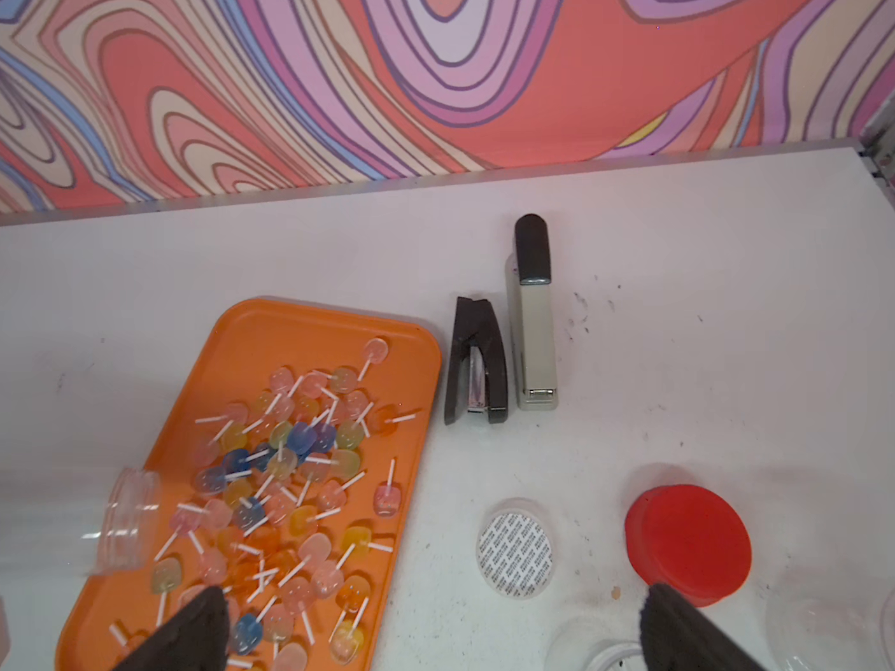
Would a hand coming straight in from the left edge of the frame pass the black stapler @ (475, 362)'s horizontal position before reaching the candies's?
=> No
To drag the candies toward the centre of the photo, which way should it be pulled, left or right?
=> Right
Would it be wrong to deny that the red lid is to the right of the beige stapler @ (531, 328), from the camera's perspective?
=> Yes
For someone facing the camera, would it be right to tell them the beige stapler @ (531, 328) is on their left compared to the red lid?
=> No
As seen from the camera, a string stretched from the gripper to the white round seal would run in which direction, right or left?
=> Right
